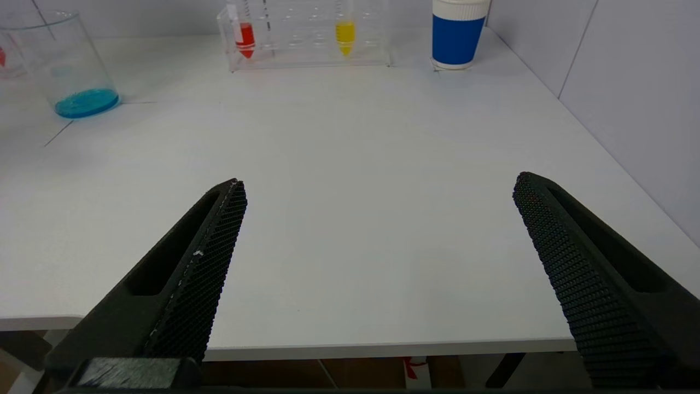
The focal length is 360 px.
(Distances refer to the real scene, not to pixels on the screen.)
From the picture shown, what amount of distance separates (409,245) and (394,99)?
0.233 metres

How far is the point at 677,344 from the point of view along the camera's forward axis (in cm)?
6.3

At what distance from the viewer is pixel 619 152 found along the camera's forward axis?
33.5 centimetres

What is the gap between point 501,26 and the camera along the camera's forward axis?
0.586 meters

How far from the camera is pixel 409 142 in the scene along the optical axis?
0.369 m

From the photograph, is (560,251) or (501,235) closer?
(560,251)

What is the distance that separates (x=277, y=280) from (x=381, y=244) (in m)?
0.080

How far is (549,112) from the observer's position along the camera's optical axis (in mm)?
407

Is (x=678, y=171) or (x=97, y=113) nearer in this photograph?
(x=678, y=171)

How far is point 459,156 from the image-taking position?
1.147 ft

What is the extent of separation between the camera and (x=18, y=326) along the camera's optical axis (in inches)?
9.34

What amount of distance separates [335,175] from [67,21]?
331 millimetres

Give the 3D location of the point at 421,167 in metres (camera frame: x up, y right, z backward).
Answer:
(0.032, 0.065, -0.338)

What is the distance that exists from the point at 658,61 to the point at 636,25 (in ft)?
0.146

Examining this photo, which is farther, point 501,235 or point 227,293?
point 501,235

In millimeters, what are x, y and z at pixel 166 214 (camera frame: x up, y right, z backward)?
(-11, -157, -299)

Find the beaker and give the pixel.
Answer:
(59, 68)

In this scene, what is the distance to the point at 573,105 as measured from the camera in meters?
0.402
